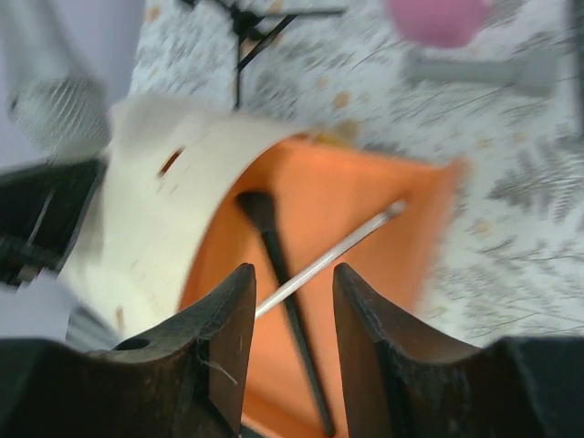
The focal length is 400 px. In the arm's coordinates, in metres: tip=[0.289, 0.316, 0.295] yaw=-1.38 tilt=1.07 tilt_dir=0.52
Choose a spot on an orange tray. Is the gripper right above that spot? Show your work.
Orange tray: pixel (333, 184)
Where the gripper would land: (390, 268)
Offset right in the picture ~ -0.035 m
Offset up in the picture ~ 0.056 m
Picture right, in the arm's axes = (cos(yaw), sin(yaw)) = (cos(-1.38), sin(-1.38)) = (0.190, -0.982)
Picture up, in the arm's axes = (-sin(yaw), cos(yaw)) = (0.982, 0.190)
Move = offset right * picture right + offset up * picture up = -0.035 * (0.190, -0.982) + 0.056 * (0.982, 0.190) = (0.048, 0.045) m
Target = tip + move = (0.289, 0.316) + (0.048, 0.045) = (0.337, 0.361) m
Distance to move = sqrt(0.048**2 + 0.045**2) = 0.066 m
Lined up (within 0.02 m)? 0.066 >= 0.02, so no
